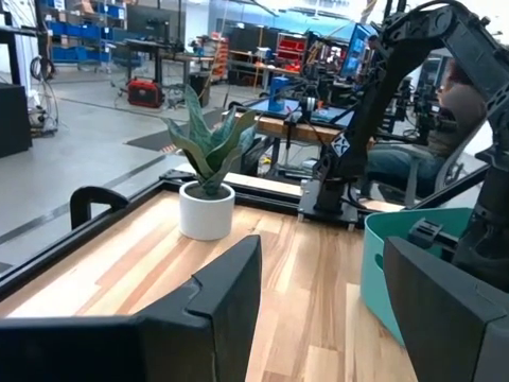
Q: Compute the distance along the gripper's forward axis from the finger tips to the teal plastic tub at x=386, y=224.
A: About 37.8 centimeters along the axis.
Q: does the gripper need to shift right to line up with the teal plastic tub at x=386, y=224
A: yes
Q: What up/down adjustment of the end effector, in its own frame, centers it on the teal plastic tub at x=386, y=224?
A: You'd move 16.6 centimeters down.
